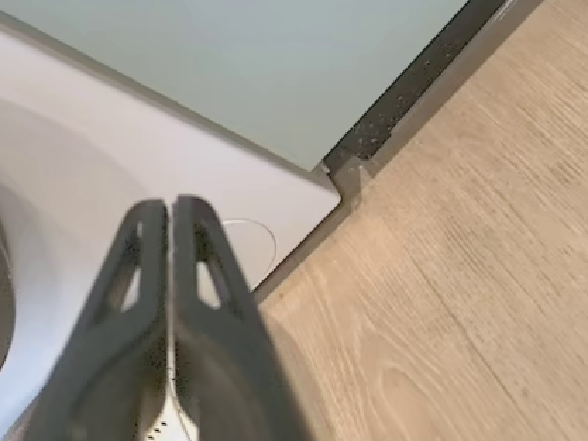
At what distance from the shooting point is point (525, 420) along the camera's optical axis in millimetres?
493

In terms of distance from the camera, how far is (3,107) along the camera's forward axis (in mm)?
423

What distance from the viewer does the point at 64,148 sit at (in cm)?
46.3

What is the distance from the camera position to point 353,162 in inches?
24.50

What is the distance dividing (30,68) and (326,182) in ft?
0.909

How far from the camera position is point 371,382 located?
579mm

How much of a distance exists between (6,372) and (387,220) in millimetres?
362

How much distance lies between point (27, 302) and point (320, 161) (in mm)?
271

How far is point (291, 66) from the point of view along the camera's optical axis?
495 millimetres

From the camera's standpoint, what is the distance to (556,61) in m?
0.554

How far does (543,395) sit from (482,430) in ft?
0.158

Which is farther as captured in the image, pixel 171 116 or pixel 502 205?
pixel 502 205

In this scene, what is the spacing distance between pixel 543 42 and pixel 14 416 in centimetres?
57.4

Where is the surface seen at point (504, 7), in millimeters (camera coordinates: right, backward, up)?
(163, -559, 167)

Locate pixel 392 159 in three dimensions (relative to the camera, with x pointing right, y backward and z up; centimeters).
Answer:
(8.4, -63.0, 5.4)

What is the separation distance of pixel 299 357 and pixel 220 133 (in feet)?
0.748

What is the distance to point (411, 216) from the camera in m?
0.600

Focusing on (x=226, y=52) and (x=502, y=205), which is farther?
(x=502, y=205)

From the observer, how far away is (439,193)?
1.932 ft

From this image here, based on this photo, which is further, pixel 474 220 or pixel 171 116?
pixel 474 220

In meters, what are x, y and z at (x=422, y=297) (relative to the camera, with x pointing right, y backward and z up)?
(0.096, -0.571, -0.058)
